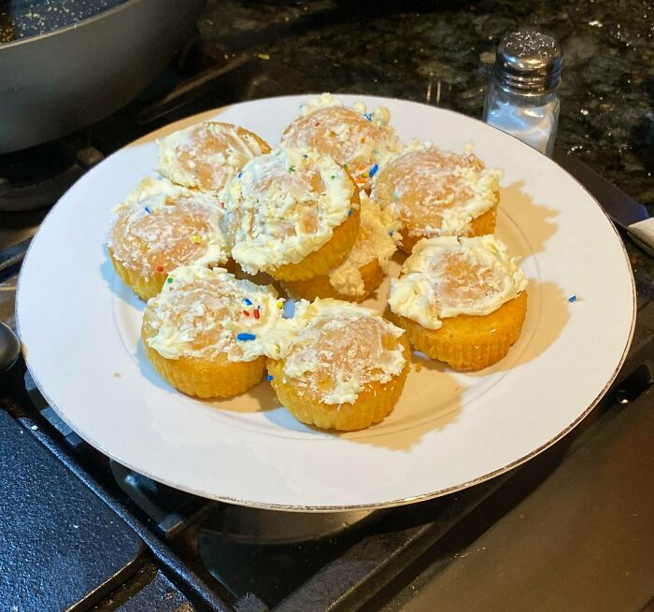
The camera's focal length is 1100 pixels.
Input: I'm curious how wide the glass salt shaker located at (526,89) is.
Output: 3.9 cm.
Input: Estimate, in the real 3D scene, the distance from the white ceramic plate located at (265,432) to the salt shaker metal cap located at (527,64).
Output: 26.7 cm.
Input: The salt shaker metal cap located at (527,64) or the frosted cupcake located at (212,331), farther from camera?
Output: The salt shaker metal cap.
Input: Am I right that the salt shaker metal cap located at (527,64) is wider than 1.6 cm?
Output: Yes.
